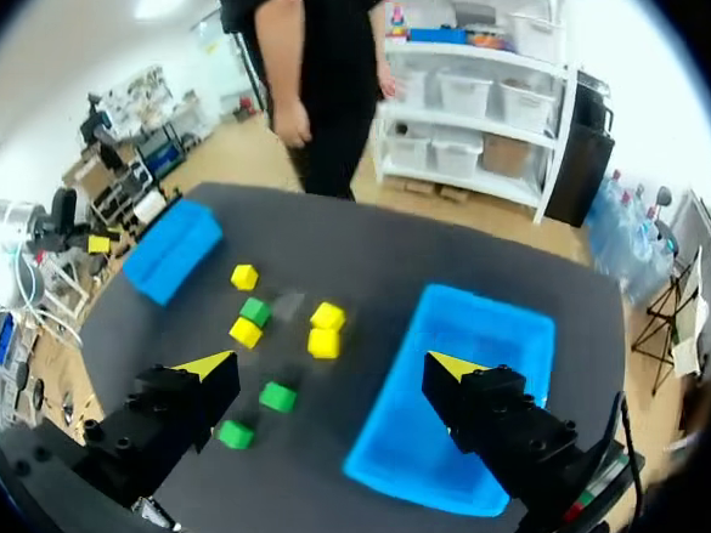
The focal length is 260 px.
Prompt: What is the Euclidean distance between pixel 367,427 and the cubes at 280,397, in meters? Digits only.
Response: 0.120

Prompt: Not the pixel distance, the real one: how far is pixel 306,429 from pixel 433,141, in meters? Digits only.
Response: 1.467

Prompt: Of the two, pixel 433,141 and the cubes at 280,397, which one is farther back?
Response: pixel 433,141

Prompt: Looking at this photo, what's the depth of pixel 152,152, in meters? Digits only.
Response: 2.881

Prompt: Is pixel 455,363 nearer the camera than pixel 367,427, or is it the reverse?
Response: pixel 455,363

